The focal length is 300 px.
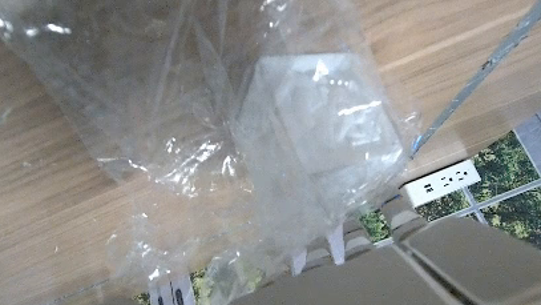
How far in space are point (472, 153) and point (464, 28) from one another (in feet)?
1.606

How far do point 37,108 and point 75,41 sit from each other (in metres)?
0.036

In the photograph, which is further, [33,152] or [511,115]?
[511,115]

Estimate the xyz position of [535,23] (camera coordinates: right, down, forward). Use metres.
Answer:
(0.165, -0.072, 0.197)

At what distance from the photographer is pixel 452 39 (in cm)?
17.8

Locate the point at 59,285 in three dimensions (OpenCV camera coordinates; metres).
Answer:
(-0.251, 0.145, 0.333)

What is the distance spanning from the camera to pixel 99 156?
0.482 ft

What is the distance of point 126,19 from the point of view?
92mm

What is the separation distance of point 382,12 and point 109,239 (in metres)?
0.259

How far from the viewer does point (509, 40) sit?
0.204 metres

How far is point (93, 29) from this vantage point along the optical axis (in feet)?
0.300

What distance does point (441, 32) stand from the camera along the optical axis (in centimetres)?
16.7

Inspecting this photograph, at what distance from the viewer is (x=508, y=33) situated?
19.7 centimetres

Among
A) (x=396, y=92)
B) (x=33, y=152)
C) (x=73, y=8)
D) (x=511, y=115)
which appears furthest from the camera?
(x=511, y=115)

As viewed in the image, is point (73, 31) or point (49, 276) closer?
point (73, 31)

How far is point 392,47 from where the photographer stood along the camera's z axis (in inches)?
6.34

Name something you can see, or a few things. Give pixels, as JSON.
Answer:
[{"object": "plastic wrap", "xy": [182, 105]}, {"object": "small box", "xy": [314, 120]}]

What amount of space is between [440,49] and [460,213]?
1.849 feet
